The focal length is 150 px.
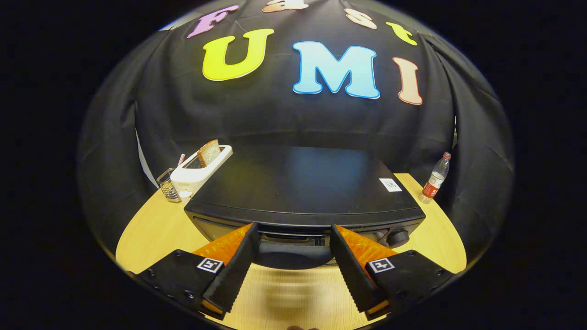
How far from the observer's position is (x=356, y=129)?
1.811 feet

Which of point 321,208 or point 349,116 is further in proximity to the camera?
point 349,116

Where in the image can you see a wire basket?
[167,185]

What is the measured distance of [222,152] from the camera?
0.365 m

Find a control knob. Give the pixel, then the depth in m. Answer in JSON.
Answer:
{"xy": [398, 237], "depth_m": 0.138}

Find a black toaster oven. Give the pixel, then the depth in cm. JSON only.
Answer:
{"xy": [302, 183], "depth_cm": 19.9}

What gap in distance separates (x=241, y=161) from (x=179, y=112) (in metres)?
0.526

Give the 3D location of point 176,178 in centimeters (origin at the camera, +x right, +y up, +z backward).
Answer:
(-26.6, -3.0, -23.9)

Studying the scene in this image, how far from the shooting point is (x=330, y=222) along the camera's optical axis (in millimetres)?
136

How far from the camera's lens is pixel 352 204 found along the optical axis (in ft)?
0.527

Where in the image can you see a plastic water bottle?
(435, 181)

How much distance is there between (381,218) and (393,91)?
2.144ft

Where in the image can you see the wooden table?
(151, 229)

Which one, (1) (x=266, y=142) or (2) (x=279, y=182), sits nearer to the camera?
(2) (x=279, y=182)

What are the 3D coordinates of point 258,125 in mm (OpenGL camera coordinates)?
(-148, 178, -522)

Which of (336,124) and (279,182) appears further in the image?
(336,124)

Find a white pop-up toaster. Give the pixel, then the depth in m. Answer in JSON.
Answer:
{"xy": [197, 174], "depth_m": 0.255}

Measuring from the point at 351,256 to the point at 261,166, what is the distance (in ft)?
0.671

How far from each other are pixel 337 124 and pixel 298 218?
495 mm

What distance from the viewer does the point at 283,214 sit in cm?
14.6

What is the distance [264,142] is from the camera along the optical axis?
0.556 meters

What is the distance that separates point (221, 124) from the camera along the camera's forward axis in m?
0.503

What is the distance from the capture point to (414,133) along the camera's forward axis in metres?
0.567
